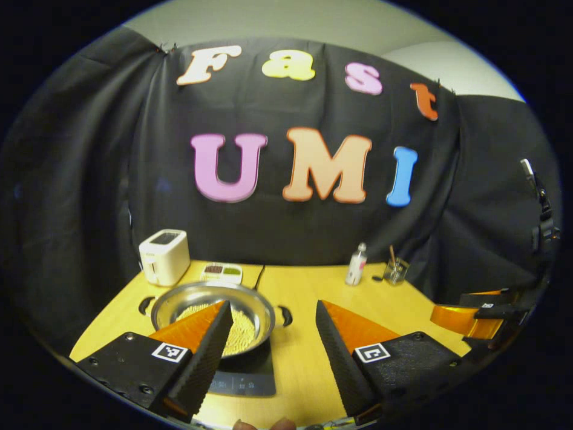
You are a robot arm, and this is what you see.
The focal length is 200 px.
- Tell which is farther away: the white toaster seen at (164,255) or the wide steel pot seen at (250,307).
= white toaster
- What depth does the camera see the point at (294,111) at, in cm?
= 63.2
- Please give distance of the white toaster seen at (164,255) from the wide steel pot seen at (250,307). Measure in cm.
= 31.6
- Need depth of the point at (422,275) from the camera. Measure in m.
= 0.845
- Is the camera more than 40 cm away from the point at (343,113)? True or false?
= true
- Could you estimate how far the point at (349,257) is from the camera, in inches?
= 32.7
